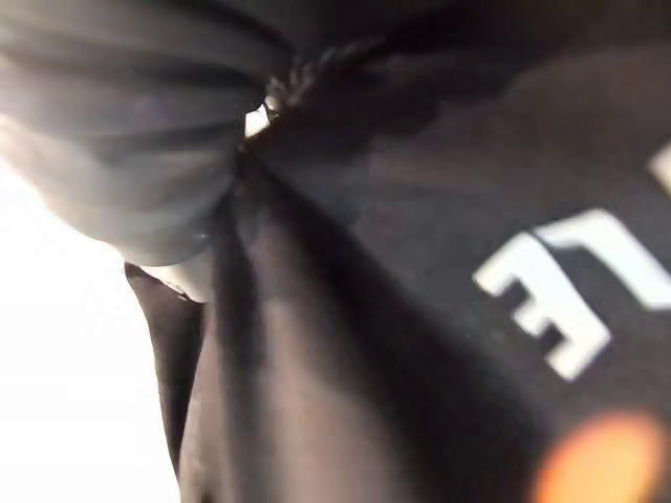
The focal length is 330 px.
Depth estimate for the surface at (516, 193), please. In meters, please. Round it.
0.07 m
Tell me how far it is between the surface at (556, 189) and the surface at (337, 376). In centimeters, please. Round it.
6 cm
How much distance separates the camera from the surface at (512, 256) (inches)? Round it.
3 in
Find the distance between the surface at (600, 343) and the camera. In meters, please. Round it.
0.06 m
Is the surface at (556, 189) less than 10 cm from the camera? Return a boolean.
true
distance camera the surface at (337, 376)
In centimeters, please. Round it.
7 cm
